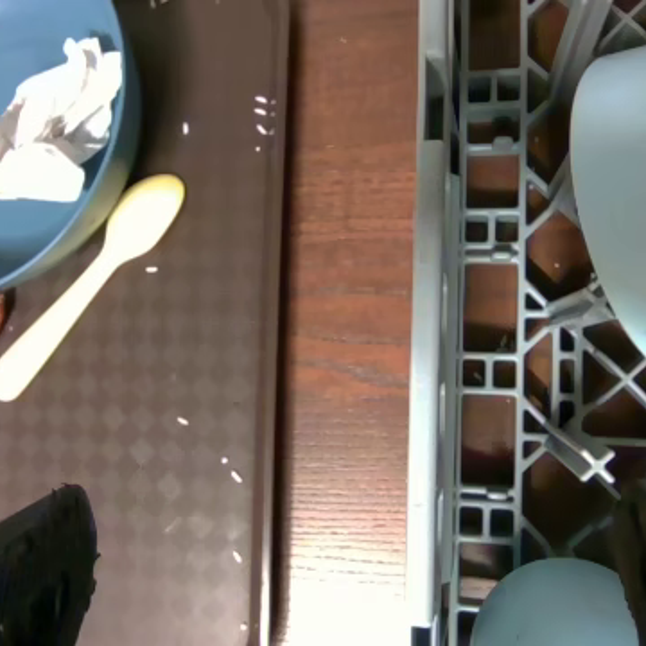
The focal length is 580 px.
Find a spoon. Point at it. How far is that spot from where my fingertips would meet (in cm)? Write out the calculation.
Where the fingertips would meet: at (341, 534), depth: about 9.5 cm
Spoon: at (146, 209), depth: about 31.2 cm
Forward = object depth - fingertip depth = 31.2 - 9.5 = 21.7 cm
Right of the fingertips: about -10.5 cm
Down from the fingertips: about -9.5 cm
Distance = sqrt(forward^2 + right^2 + down^2) = sqrt(21.7^2 + (-10.5)^2 + (-9.5)^2) = 25.9 cm
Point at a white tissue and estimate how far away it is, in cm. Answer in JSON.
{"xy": [22, 153], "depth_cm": 29.7}
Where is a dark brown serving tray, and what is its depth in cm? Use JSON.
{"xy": [139, 422], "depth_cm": 31.5}
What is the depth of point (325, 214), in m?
0.304
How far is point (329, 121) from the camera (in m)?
0.306
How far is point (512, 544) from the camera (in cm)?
26.1
